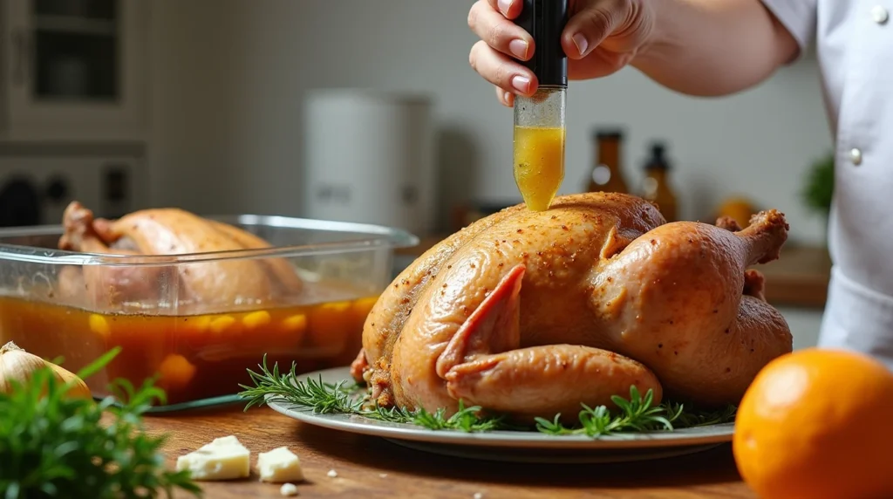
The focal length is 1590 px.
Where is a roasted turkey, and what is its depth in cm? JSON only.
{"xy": [577, 311], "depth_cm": 115.3}
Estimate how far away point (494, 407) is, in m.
1.10
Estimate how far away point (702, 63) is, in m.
1.63
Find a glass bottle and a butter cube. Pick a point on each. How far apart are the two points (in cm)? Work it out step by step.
Glass bottle: at (659, 182), depth ≈ 271.7 cm
Butter cube: at (218, 461), depth ≈ 105.7 cm
Offset in the image plane ≈ 57.7 cm
Depth offset = 271.7 - 105.7 = 166.0 cm
Distance = sqrt(offset in the image plane^2 + depth offset^2) = sqrt(57.7^2 + 166.0^2) = 175.7 cm
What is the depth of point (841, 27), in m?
1.63
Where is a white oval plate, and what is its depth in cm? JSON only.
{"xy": [514, 438], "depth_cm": 105.8}
